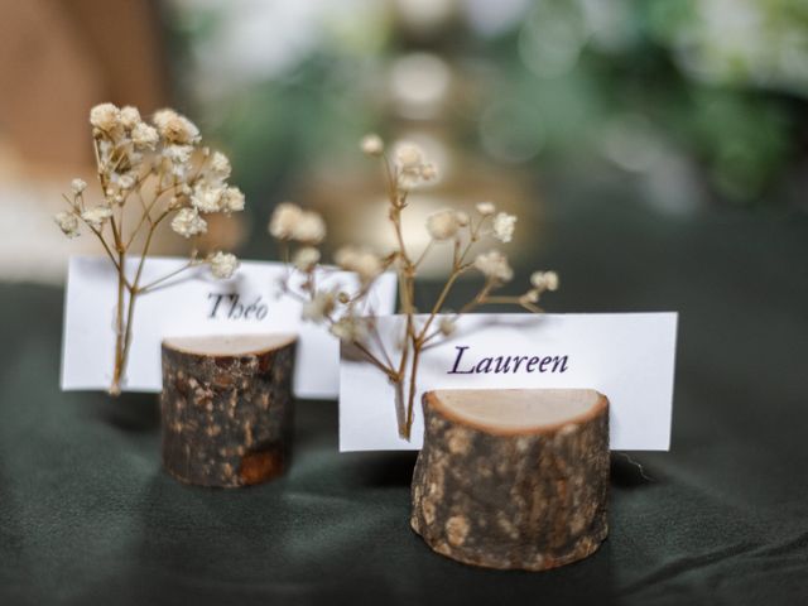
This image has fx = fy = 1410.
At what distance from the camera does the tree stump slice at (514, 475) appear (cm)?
33.9

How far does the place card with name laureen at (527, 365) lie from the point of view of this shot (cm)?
36.3

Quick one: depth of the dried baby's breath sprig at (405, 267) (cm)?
35.3

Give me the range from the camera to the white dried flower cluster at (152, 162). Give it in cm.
37.3

